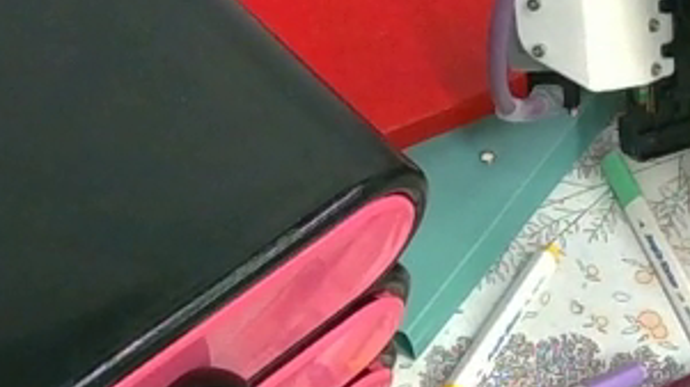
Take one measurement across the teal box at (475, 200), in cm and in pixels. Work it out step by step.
Physical size ≈ 6.8 cm
Opposite edges: (411, 149), (519, 235)
Apparent size = √((519 − 411)² + (235 − 149)²) = 138 px
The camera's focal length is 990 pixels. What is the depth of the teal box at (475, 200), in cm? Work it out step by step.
Depth = focal length × physical size / apparent size = 990 × 6.8 / 138 = 48.8 cm
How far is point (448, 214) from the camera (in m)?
0.48
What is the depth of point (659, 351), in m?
0.48
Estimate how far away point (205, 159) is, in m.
0.27
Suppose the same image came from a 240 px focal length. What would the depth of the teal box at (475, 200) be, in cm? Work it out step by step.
Depth = focal length × physical size / apparent size = 240 × 6.8 / 138 = 11.8 cm
